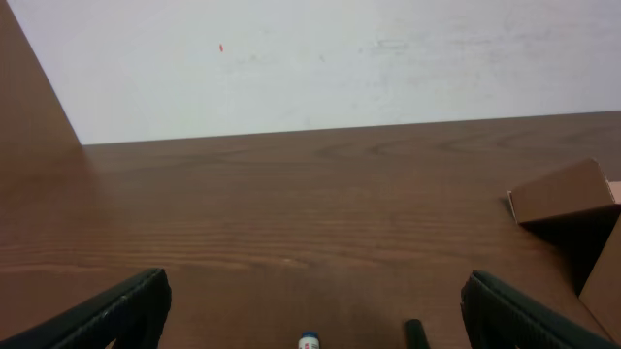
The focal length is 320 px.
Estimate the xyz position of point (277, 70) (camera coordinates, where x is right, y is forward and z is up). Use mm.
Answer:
(-65, 568, 189)

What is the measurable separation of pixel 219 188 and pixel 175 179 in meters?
0.094

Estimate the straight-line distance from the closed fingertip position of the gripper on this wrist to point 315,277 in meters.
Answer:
0.226

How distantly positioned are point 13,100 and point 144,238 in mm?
421

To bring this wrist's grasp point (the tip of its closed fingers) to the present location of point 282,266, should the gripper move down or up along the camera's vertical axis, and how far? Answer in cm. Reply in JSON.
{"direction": "down", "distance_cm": 6.1}

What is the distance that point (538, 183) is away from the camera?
30.5 cm

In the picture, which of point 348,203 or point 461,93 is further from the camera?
point 461,93

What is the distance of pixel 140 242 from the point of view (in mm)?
384

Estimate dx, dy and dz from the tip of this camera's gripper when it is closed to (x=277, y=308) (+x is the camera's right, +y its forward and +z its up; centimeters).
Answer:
(-3.2, 18.9, -8.7)

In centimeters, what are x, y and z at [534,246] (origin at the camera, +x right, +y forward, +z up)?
(22.3, 31.6, -7.3)

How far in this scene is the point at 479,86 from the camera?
55.5 centimetres

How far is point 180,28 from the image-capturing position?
544 mm

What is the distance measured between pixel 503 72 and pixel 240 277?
538mm

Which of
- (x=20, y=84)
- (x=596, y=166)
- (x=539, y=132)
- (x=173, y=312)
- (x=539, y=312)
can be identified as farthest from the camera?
(x=20, y=84)

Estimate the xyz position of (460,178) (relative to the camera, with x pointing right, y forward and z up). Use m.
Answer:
(0.202, 0.432, -0.005)

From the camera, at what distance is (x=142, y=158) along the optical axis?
59.9cm

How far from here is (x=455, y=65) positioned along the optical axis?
1.769ft

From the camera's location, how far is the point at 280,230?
377mm

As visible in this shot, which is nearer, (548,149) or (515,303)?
(515,303)

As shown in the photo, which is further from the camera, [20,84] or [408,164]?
[20,84]

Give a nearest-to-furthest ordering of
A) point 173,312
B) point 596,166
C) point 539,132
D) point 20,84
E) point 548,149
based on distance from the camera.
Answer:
point 596,166 → point 173,312 → point 548,149 → point 539,132 → point 20,84

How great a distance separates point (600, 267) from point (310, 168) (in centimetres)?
35.4

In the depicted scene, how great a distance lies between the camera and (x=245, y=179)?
489 mm

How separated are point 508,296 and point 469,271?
0.827ft

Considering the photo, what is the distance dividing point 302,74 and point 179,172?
0.904ft

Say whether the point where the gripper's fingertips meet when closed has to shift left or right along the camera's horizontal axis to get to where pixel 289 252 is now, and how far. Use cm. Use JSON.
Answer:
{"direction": "left", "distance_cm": 2.5}

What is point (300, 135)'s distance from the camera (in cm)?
61.4
